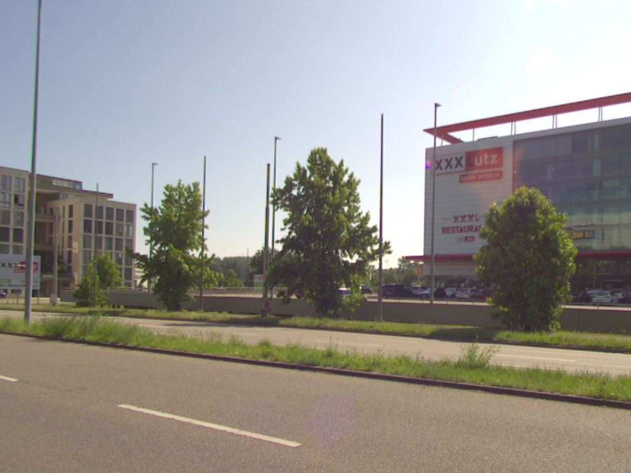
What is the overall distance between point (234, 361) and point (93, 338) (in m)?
5.85

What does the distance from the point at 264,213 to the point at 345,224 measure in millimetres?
6331

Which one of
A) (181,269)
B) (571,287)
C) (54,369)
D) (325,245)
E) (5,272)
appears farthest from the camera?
(5,272)

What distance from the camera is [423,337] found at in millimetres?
23680

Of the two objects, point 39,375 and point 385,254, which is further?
point 385,254

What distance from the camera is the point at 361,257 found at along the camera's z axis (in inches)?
1371

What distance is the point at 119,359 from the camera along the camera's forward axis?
39.0 feet

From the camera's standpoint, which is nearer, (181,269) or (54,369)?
(54,369)

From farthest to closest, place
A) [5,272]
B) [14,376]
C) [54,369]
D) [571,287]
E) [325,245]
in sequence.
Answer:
[5,272], [325,245], [571,287], [54,369], [14,376]

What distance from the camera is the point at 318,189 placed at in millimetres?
35126

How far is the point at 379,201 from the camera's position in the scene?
1264 inches

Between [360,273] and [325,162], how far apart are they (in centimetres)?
713

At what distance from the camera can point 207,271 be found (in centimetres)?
4496

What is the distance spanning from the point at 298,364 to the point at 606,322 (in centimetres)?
2500

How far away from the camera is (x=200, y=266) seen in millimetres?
46530

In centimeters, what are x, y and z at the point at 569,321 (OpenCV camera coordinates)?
(1399, 451, 3083)

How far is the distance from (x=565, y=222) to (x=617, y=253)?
52.4 m

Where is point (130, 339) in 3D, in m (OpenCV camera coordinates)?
(-4.42, 2.42, 14.02)

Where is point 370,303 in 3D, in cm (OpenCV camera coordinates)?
(387, 450, 3997)

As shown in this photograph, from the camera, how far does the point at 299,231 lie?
33.6m

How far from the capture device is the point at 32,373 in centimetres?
1021

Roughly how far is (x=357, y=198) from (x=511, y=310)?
12400 millimetres

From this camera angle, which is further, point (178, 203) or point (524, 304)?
point (178, 203)
